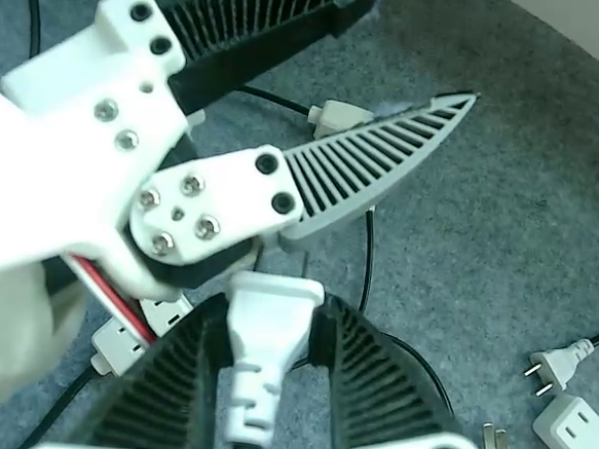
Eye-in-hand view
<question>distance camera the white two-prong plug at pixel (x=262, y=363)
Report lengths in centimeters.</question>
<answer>10.9 cm</answer>
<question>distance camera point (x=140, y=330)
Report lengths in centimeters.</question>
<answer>11.0 cm</answer>
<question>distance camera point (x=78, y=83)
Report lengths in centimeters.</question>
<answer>11.0 cm</answer>
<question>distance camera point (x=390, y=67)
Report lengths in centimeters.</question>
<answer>33.3 cm</answer>
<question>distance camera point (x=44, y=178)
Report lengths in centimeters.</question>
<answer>9.1 cm</answer>
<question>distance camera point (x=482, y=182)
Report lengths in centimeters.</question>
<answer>31.6 cm</answer>
